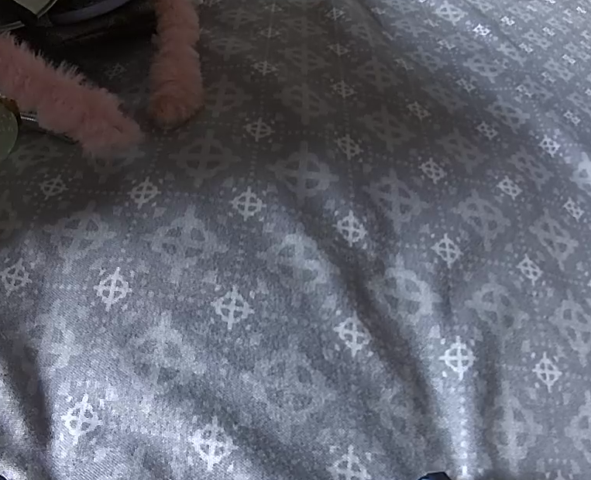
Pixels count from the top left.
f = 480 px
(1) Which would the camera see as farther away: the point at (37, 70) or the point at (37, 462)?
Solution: The point at (37, 70).
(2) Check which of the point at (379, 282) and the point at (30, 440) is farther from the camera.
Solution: The point at (379, 282).
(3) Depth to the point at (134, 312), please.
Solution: About 5.1 inches.
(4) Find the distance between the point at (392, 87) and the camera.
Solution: About 8.7 inches.
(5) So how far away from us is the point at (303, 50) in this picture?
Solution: About 9.1 inches.
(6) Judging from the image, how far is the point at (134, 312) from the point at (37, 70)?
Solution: About 3.5 inches.
